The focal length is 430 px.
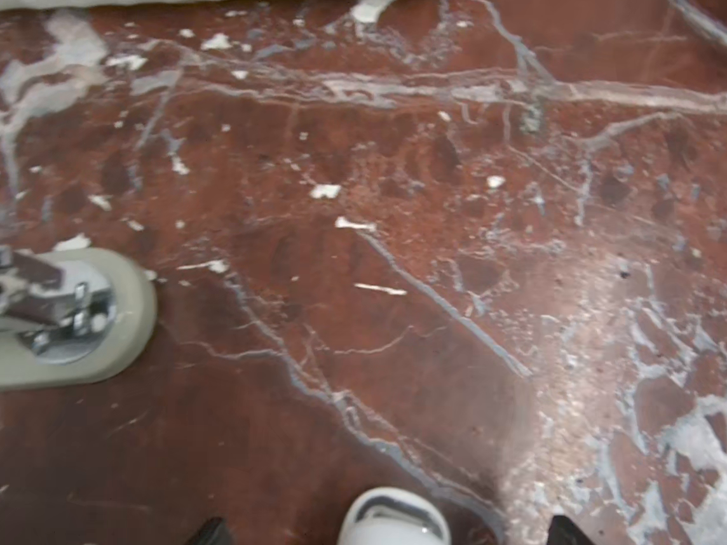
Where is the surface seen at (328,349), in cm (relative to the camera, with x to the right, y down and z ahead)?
(-1.0, 2.2, 12.8)

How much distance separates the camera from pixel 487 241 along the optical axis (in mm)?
134

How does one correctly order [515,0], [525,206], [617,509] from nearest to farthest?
1. [617,509]
2. [525,206]
3. [515,0]

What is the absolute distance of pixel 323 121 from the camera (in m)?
0.149

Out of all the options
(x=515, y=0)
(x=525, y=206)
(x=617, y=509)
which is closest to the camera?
(x=617, y=509)

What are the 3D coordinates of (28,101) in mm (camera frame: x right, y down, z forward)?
(-115, -55, 159)

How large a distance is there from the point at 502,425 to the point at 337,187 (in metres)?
0.086

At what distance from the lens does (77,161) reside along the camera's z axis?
15.1 centimetres

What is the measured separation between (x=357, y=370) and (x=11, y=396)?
0.102 m

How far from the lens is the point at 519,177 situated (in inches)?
5.48

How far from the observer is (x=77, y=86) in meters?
0.159

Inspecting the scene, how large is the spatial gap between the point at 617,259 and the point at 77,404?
0.551 feet

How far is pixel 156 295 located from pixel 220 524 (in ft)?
0.235

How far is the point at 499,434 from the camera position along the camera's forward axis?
11.8cm

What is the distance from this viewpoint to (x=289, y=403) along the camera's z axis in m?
0.125

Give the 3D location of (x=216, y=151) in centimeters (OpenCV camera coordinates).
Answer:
(-4.8, -3.7, 14.9)

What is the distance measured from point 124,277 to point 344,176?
0.238 feet

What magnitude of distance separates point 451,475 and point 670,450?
2.48 inches

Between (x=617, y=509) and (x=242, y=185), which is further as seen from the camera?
(x=242, y=185)

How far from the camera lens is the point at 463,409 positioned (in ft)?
0.396

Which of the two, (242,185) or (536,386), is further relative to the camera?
(242,185)

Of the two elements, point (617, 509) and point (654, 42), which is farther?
point (654, 42)

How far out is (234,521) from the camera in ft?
0.384
